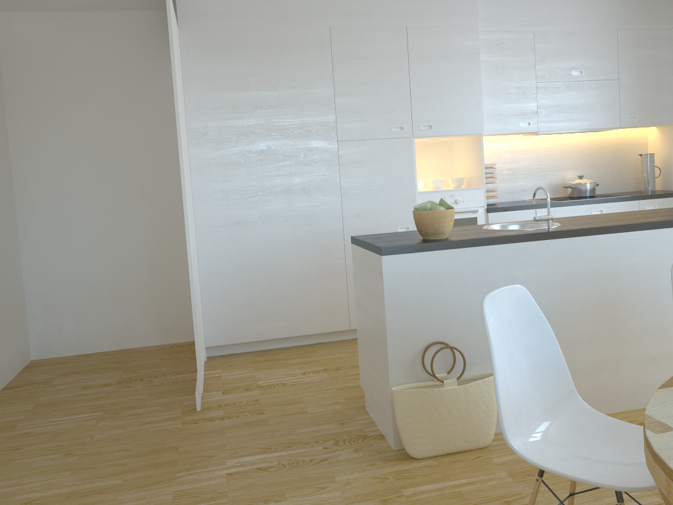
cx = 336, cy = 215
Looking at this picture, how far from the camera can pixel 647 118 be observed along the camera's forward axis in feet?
17.0

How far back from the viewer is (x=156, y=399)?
3.56 metres

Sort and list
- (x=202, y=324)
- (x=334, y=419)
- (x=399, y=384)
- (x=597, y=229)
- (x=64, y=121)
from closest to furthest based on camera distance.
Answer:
(x=399, y=384), (x=597, y=229), (x=334, y=419), (x=202, y=324), (x=64, y=121)

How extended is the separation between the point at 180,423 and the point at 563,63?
4.13 metres

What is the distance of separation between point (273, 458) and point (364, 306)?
0.86m

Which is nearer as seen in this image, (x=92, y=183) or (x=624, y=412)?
(x=624, y=412)

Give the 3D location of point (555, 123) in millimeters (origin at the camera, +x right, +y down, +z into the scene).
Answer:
(1877, -794, 4995)

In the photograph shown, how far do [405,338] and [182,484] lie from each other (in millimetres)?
1168

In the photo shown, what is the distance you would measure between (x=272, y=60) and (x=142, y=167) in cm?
139

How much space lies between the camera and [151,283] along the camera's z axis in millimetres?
4762

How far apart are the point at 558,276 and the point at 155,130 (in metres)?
3.31

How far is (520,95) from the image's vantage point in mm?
4917

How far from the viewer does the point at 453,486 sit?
2.36 m

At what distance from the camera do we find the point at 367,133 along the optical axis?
4.45m

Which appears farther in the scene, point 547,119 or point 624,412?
point 547,119

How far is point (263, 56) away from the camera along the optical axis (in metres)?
4.26

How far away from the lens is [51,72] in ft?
14.8

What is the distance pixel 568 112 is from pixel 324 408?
3354 mm

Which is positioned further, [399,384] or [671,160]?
[671,160]

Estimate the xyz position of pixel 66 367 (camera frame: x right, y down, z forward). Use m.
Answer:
(-2.02, 1.13, 4.35)

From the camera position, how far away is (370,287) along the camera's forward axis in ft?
9.49

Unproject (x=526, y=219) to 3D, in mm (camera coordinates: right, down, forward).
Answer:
(1559, 29, 4767)

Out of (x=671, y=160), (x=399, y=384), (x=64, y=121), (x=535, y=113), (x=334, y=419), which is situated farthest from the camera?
(x=671, y=160)
